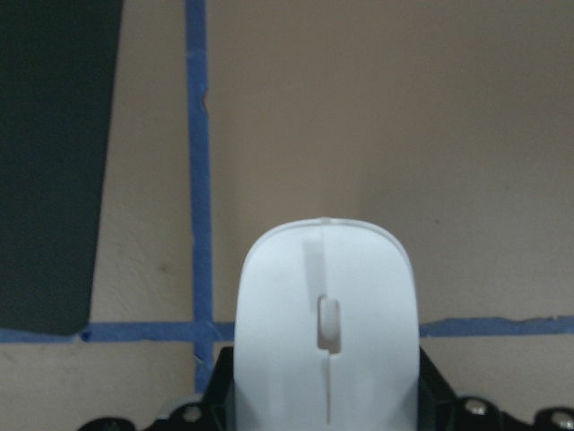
> What distance is point x=2, y=218 from the camera at? A rough figure will do.
approx. 8 in
> Is point x=113, y=328 less than 20 in away from where the picture was taken? (yes/no)
yes
> Give the depth of point x=363, y=93 relative to the camera. A rough figure will do.
approx. 8 in
> Of point x=558, y=111 and point x=381, y=356, which is a longer way from the camera?
point x=558, y=111
> Point x=381, y=356 to point x=363, y=93, how far? A rough figure will do.
approx. 5 in
> Please compute the straight-line distance between point x=381, y=191 and point x=2, y=218. A rough figure will do.
approx. 7 in
> Is the gap between the camera and point x=71, y=329 smaller than 20 in? (yes/no)
yes
> Estimate the real-world distance between point x=558, y=111 and point x=113, y=328. A rough figure will do.
approx. 10 in
